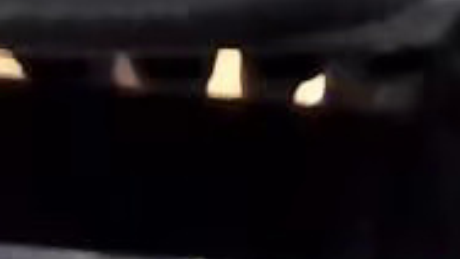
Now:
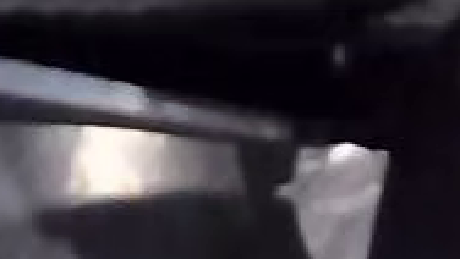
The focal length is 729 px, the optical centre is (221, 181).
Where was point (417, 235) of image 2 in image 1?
on the gripper
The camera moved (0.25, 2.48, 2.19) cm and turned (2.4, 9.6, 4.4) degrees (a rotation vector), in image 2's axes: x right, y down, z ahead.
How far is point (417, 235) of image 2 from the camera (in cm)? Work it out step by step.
Match in image 1: it moves with the camera, so can't triangulate
Estimated depth ~ 7.3 cm
